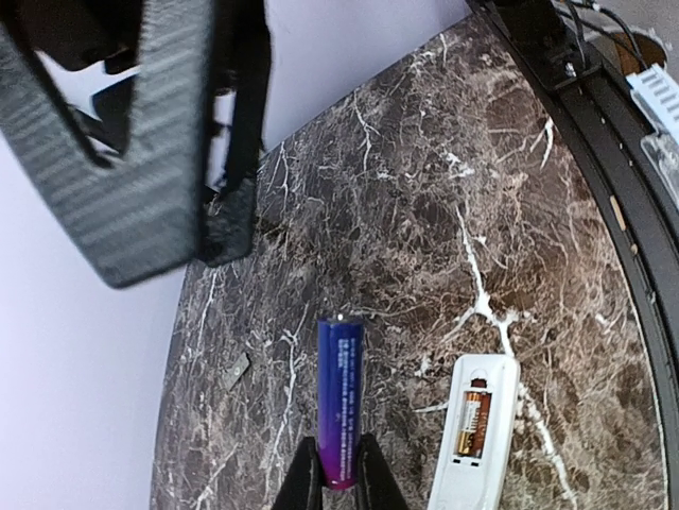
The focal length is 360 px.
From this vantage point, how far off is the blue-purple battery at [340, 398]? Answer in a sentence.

The z-distance from the camera to the blue-purple battery at [340, 398] is 2.9 inches.

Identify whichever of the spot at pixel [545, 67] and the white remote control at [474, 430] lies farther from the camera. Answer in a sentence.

In this photo, of the spot at pixel [545, 67] and the white remote control at [474, 430], the more distant one is the spot at pixel [545, 67].

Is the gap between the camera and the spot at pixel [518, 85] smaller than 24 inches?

Yep

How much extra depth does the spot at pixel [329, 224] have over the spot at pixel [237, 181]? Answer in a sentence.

The range offset of the spot at pixel [329, 224] beyond the spot at pixel [237, 181] is 13.5 inches.

